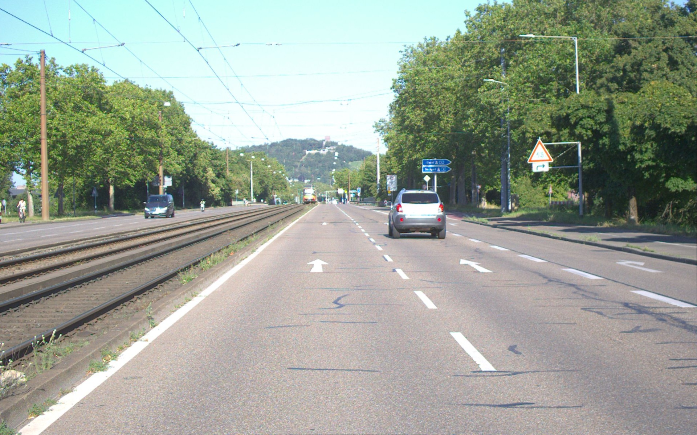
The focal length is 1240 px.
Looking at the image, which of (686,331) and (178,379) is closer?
(178,379)

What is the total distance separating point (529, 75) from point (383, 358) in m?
65.8

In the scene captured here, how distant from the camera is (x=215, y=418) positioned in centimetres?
851

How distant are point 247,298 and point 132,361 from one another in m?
6.85

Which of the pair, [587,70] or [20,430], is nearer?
[20,430]

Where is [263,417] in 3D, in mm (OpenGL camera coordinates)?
(-571, -1394, -8537)

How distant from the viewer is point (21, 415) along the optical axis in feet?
26.7

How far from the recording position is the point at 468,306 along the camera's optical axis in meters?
17.0

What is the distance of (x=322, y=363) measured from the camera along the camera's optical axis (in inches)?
442

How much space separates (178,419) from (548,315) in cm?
805

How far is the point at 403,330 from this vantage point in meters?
14.0

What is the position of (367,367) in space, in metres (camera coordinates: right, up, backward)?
(0.19, -1.36, -11.01)

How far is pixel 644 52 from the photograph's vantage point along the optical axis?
6402 cm

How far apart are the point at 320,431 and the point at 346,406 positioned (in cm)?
93

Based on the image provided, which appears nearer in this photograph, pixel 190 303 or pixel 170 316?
pixel 170 316

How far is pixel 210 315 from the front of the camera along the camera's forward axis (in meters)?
15.6

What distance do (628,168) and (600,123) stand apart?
2516mm

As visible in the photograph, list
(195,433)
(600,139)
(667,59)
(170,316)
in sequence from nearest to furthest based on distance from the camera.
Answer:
(195,433)
(170,316)
(600,139)
(667,59)

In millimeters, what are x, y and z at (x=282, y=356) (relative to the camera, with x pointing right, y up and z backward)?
(-605, -1347, -11783)

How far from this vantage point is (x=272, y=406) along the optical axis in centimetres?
899

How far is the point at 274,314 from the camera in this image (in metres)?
15.7

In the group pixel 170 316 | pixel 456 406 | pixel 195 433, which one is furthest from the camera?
pixel 170 316

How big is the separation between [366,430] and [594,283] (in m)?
13.9
